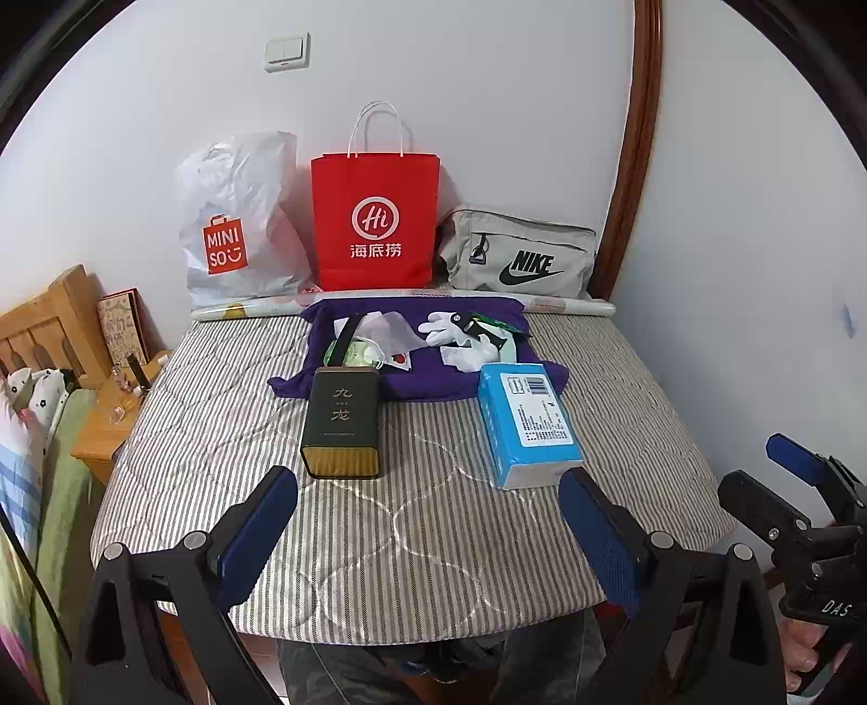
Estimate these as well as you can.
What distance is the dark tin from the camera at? ~33.4 cm
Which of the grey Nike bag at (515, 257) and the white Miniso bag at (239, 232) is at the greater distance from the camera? the grey Nike bag
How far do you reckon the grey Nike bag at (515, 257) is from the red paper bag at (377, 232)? ~27.4 cm
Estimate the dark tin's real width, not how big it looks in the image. ~8.0 cm
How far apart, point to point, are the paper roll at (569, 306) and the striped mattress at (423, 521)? ~54.2 cm
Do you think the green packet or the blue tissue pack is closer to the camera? the blue tissue pack
